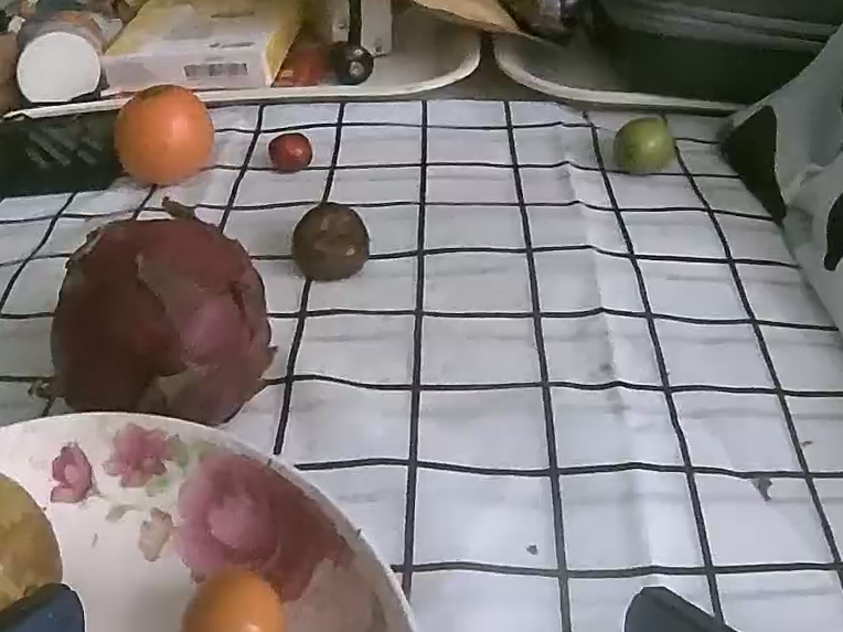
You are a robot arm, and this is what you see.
If this photo were printed on thin paper and held up to a light, would the green fruit located at (x=646, y=140) look to the right or left of the small red fruit located at (x=290, y=150) when seen from the front?
=> Right.
A person stands across from the camera looking straight at it. To that person, is the green fruit located at (x=646, y=140) on the left or right side of the dark brown round fruit located at (x=333, y=234)?
=> Left.
